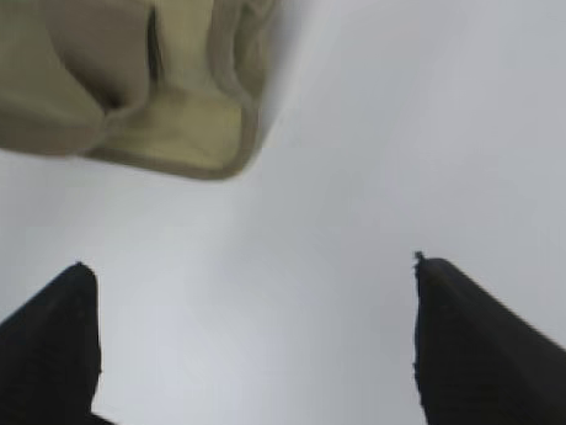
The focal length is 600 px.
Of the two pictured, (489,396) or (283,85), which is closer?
(489,396)

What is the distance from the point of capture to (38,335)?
90 mm

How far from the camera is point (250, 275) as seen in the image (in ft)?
1.36

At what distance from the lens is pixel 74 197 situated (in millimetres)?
415

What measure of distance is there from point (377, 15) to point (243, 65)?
0.15m

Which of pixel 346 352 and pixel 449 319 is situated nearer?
pixel 449 319

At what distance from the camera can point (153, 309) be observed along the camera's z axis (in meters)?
0.41

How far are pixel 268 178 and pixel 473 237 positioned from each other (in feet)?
0.48

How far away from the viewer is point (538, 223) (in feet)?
1.38

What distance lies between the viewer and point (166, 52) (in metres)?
0.26

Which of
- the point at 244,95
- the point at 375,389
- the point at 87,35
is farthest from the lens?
the point at 375,389

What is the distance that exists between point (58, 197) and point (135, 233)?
6.0 centimetres

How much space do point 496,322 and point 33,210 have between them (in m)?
0.38

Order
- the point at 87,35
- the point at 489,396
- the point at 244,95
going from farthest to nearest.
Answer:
the point at 244,95 > the point at 87,35 > the point at 489,396

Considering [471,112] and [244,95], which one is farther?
[471,112]

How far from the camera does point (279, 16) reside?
0.43 meters

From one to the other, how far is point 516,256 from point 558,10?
17.7cm

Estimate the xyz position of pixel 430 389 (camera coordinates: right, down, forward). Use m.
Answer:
(0.027, 0.032, 0.113)

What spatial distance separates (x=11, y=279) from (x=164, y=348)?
0.11 meters

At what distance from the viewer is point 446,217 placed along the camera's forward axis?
1.376 feet

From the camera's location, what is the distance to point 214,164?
15.95 inches

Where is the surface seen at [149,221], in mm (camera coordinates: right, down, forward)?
(-92, 6, 415)

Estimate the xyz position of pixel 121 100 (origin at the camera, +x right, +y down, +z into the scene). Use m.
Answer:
(-0.077, -0.053, 0.284)
